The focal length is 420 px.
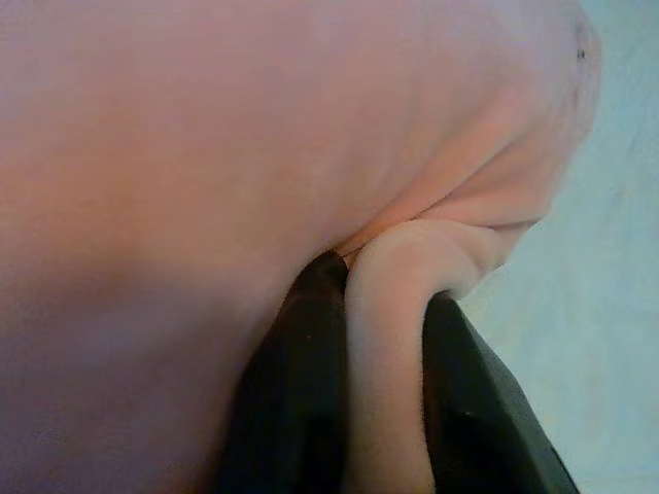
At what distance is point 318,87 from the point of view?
2.83 inches

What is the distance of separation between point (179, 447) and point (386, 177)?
0.06m

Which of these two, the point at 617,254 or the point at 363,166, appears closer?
the point at 363,166

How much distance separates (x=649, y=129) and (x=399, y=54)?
0.38m

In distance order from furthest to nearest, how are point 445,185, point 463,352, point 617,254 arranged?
point 617,254, point 445,185, point 463,352

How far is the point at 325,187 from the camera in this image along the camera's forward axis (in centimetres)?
7.6

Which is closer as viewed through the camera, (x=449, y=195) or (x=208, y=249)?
(x=208, y=249)

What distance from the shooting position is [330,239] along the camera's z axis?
0.08 metres

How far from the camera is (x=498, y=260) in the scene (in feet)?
0.35

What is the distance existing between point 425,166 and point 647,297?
0.847 feet

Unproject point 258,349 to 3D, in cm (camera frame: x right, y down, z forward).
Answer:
(-1.1, 1.7, 6.5)

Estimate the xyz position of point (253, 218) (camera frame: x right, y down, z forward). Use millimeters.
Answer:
(-12, -4, 70)

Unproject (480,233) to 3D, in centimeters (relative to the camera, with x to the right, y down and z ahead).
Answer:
(3.6, -0.3, 9.8)

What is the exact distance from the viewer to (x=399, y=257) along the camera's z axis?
0.07 meters

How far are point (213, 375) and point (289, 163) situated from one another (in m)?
0.04

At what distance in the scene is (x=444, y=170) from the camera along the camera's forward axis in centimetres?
9.4

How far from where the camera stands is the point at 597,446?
0.690 ft

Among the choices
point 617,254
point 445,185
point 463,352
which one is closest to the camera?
point 463,352

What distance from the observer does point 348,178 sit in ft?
0.26

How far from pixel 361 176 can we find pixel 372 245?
1.4 centimetres

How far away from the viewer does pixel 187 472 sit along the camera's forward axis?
0.202ft

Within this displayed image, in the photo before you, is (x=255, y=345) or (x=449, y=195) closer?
(x=255, y=345)
